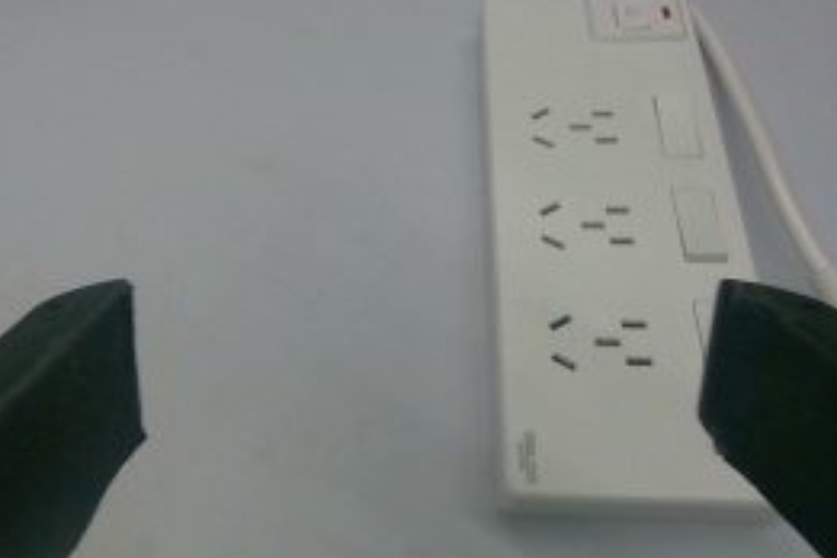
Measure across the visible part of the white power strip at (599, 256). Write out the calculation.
Real span: about 8.4 cm
Opposite edges: (494, 261), (748, 251)
Apparent span = sqrt((748 - 494)^2 + (261 - 251)^2) = 254 px
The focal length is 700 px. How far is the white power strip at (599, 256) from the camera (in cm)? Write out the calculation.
Distance from the camera = focal length * real span / apparent span = 700 * 8.4 / 254 = 23.1 cm
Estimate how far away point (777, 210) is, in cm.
24.6
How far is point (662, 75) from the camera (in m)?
0.271
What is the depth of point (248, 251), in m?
0.278
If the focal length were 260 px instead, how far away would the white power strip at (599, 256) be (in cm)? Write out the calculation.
Distance from the camera = focal length * real span / apparent span = 260 * 8.4 / 254 = 8.6 cm
